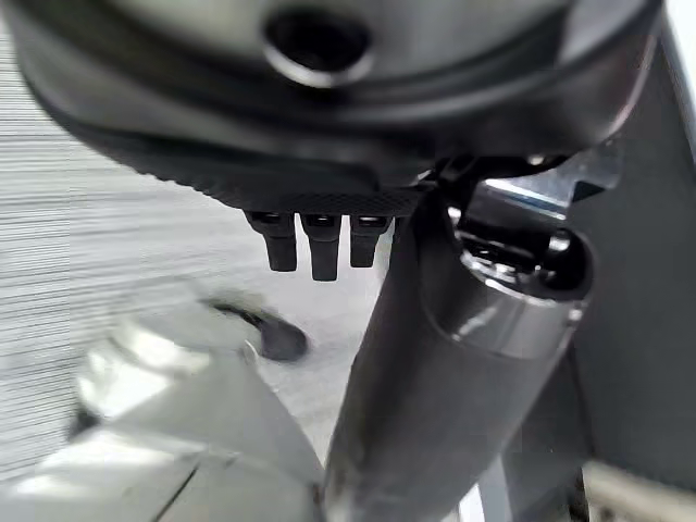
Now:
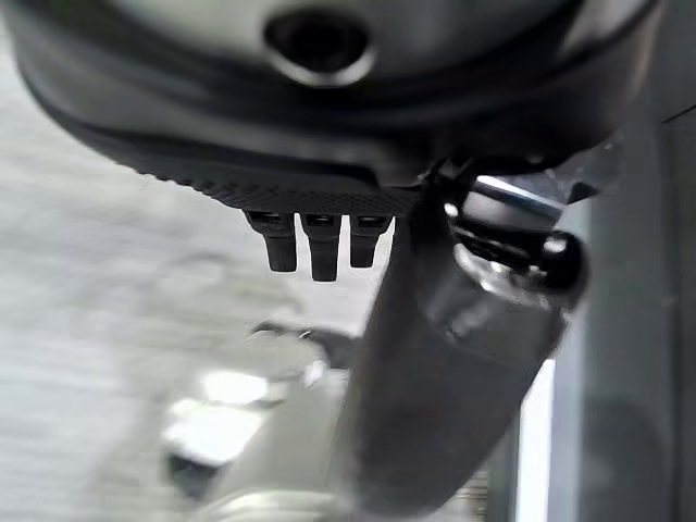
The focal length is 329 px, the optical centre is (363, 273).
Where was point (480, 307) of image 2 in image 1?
moved
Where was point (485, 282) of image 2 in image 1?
moved
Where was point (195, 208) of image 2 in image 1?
[21, 176]
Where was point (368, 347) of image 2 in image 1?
on the gripper
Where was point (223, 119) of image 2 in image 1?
on the gripper
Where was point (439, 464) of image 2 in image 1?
moved
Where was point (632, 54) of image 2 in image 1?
on the gripper
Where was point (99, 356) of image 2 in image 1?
out of view
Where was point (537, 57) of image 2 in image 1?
on the gripper
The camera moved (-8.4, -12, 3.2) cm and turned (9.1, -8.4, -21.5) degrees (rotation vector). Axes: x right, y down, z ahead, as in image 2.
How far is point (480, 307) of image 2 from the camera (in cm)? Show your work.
Match in image 1: it moved, so can't triangulate
Depth by eye ≈ 7.4 cm
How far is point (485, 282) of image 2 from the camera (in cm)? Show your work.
Match in image 1: it moved, so can't triangulate
Depth by eye ≈ 7.2 cm
